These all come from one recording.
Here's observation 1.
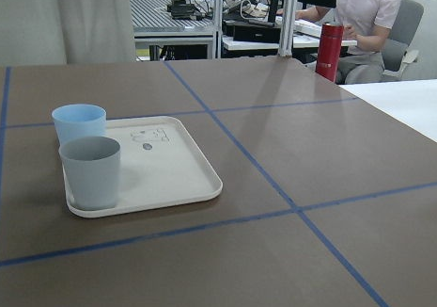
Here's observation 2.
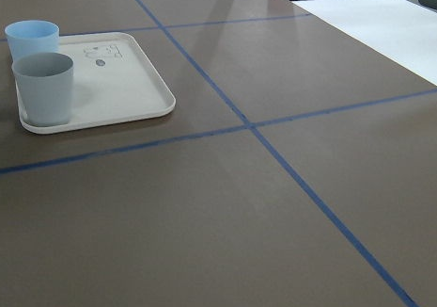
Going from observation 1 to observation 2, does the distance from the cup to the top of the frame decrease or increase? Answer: decrease
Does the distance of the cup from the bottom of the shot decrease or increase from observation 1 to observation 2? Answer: increase
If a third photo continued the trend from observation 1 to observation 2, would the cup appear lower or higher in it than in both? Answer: higher
